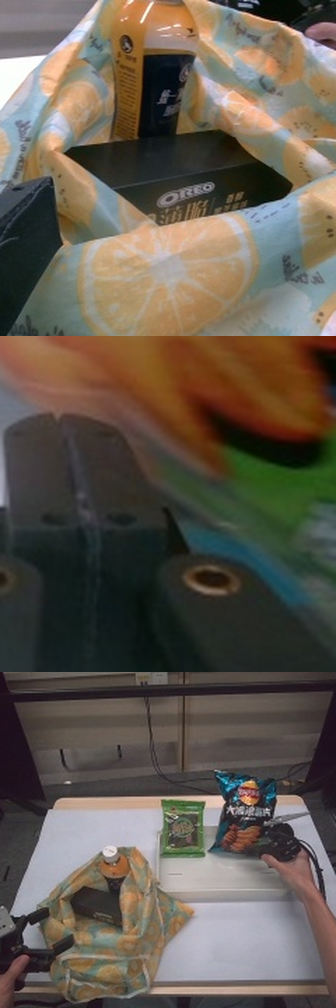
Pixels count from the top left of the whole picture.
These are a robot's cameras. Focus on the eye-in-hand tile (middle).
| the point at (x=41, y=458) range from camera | 9.1 centimeters |
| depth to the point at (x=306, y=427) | 8.6 centimeters |
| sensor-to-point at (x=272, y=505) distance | 9.5 centimeters |
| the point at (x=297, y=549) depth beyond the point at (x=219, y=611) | 2.9 centimeters |
